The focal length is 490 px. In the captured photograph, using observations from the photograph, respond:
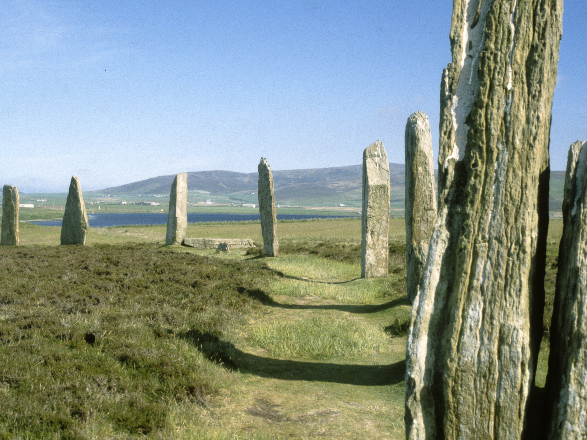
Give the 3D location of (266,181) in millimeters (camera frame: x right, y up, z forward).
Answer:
(-1099, 1549, 19703)

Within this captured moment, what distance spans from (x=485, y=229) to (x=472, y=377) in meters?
1.06

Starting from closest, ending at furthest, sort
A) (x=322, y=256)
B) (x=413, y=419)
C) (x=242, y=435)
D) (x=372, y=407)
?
(x=413, y=419)
(x=242, y=435)
(x=372, y=407)
(x=322, y=256)

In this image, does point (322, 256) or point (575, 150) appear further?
point (322, 256)

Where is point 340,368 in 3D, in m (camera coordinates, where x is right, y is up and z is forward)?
(0.71, -2.24, 7.38)

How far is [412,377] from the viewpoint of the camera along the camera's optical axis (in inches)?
140

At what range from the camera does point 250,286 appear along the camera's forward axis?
1262 centimetres

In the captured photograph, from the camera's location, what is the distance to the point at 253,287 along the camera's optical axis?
12.5 m

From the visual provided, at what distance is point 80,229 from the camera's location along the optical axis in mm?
21256

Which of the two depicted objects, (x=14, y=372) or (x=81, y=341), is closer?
(x=14, y=372)

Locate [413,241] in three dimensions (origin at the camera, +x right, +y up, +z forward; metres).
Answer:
(2.85, -0.52, 11.71)

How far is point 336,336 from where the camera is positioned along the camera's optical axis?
28.1 ft

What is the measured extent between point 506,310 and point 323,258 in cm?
1551

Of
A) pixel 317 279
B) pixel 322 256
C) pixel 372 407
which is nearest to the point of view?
pixel 372 407

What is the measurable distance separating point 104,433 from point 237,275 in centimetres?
927

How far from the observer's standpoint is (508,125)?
3.70 m

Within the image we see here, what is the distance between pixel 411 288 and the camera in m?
11.0

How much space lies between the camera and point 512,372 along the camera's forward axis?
3.47 meters

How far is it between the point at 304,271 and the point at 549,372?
41.0 feet

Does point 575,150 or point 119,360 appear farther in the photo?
point 119,360

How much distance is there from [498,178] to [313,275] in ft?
39.3

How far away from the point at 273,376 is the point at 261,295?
4.96 metres

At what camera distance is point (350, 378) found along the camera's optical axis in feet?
23.0
